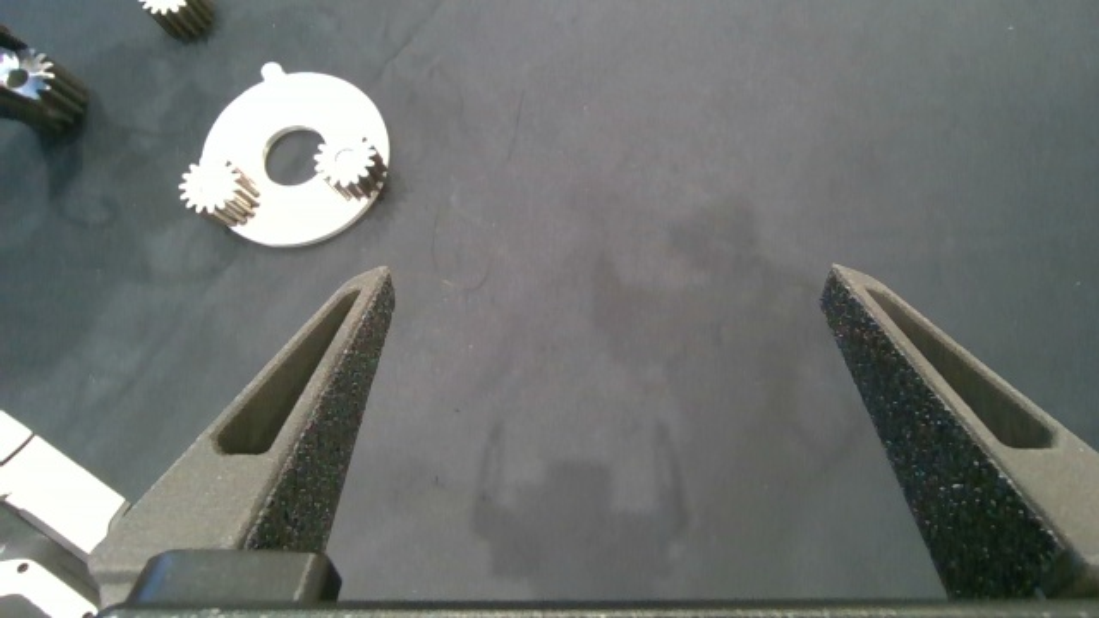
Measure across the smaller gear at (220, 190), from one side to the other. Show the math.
Physical size ≈ 4.0 cm
Edges: (207, 217), (233, 165)
Apparent size = √((233 - 207)² + (217 - 165)²) = 58 px
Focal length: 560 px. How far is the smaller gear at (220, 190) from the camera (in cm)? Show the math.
Depth = focal length · physical size / apparent size = 560 · 4.0 / 58 = 38.6 cm
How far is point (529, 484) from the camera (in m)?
0.36
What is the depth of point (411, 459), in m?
0.36
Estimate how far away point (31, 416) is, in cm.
38.1
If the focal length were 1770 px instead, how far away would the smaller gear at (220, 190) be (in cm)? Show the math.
Depth = focal length · physical size / apparent size = 1770 · 4.0 / 58 = 122.1 cm
